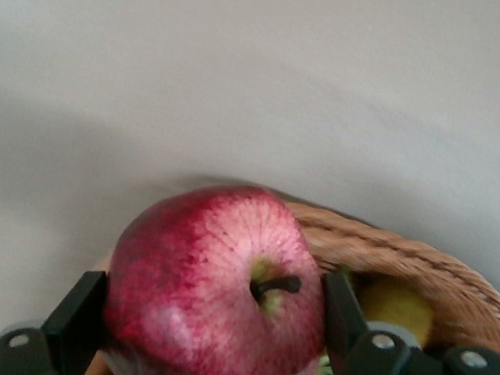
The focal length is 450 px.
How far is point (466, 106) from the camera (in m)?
0.360
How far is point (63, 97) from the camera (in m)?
0.305
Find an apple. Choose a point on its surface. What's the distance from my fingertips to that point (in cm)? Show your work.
Where the fingertips would meet: pixel (214, 305), depth ≈ 16.4 cm
Apple: pixel (213, 309), depth ≈ 12.0 cm
Ahead = object depth - fingertip depth = 12.0 - 16.4 = -4.4 cm
Right of the fingertips ≈ 0.3 cm
Down from the fingertips ≈ -1.5 cm
Distance = √(ahead² + right² + down²) = √((-4.4)² + 0.3² + (-1.5)²) = 4.7 cm
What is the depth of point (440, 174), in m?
0.362
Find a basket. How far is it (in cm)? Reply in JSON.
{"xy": [472, 316], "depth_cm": 31.7}
